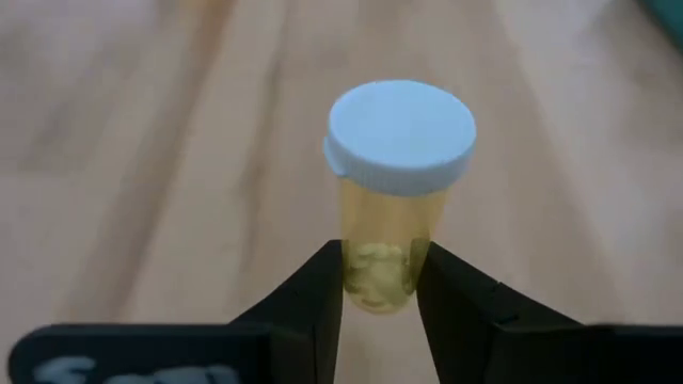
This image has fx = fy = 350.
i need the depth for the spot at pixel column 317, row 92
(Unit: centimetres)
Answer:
about 23.4 cm
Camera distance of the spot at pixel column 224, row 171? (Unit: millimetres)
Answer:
about 190 mm
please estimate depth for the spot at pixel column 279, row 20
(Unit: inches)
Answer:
about 10.9 in
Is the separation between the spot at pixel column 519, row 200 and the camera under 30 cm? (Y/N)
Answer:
Y
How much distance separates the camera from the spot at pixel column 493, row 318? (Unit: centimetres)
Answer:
about 6.0 cm
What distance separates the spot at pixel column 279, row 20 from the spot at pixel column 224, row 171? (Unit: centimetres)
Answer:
about 15.3 cm
